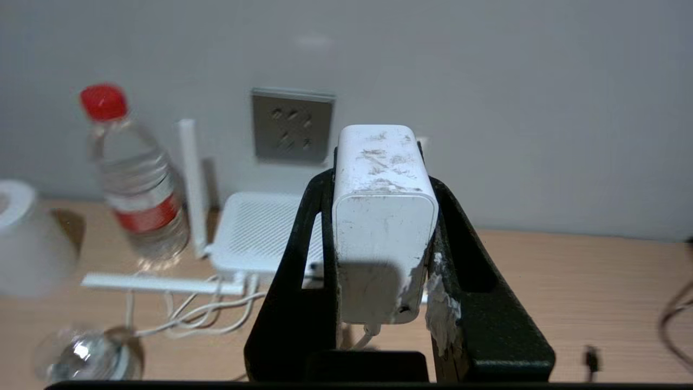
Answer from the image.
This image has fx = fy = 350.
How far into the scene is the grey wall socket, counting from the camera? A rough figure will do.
Roughly 404 millimeters
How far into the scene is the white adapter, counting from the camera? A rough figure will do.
Roughly 96 millimeters
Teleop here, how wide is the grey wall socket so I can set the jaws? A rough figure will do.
Roughly 89 millimeters
